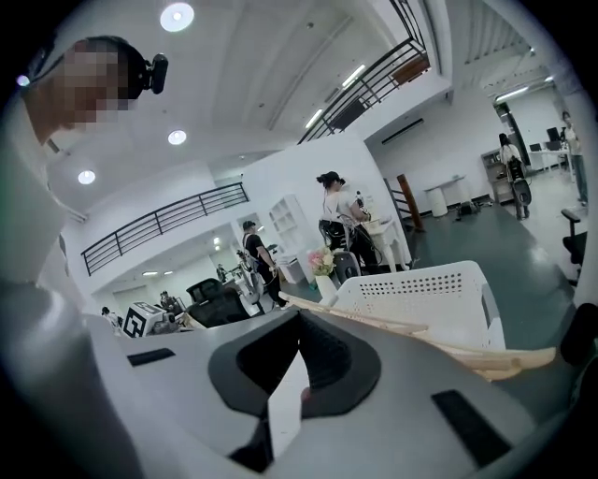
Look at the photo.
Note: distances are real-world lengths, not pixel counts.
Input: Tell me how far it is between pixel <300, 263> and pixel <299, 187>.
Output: ~1.50 m
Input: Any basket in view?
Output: yes
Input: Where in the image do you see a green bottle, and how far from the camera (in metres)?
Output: This photo doesn't show any green bottle.
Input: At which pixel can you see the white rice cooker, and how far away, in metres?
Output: I'd need a view that shows the white rice cooker, and this one doesn't.
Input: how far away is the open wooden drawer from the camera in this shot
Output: I'd need a view that shows the open wooden drawer, and this one doesn't.
